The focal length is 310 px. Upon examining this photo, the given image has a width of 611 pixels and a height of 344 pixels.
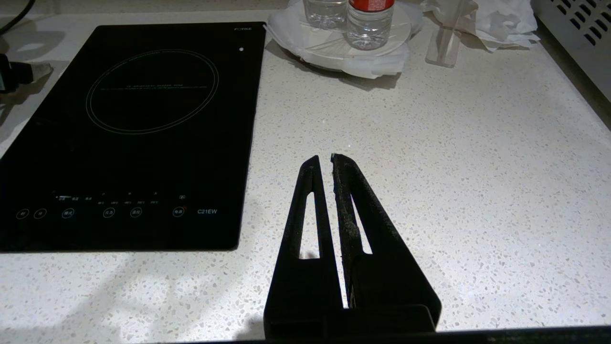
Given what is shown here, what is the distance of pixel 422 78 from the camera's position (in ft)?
1.521

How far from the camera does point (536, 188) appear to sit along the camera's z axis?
350 mm

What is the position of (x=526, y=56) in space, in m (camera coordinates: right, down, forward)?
(0.356, -0.190, 0.492)

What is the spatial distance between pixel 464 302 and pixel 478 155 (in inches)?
7.30

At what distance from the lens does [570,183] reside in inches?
13.91

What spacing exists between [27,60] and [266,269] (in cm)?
54.0

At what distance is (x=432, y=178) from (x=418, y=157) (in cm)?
3.2

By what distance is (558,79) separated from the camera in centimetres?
46.1

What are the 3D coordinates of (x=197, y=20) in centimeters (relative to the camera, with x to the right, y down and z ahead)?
(-19.7, -27.8, 55.8)

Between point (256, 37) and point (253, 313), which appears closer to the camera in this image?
point (253, 313)

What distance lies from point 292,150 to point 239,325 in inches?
7.99

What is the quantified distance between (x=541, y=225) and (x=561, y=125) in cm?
17.1

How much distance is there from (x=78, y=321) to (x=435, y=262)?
13.27 inches

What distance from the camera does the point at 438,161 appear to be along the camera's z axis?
14.75 inches

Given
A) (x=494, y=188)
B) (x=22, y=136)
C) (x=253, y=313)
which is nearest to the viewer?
(x=253, y=313)

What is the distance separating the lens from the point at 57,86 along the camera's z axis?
46.0 cm

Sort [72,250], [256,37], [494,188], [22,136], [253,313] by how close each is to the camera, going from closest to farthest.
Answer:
[253,313], [72,250], [494,188], [22,136], [256,37]

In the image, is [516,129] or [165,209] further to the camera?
[516,129]

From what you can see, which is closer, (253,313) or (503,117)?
(253,313)

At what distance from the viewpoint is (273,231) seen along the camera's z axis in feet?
1.062

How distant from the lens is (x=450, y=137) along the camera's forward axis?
0.396 metres

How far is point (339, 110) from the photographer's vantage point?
1.396 feet

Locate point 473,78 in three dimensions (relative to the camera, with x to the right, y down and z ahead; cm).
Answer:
(25.3, -14.4, 46.2)
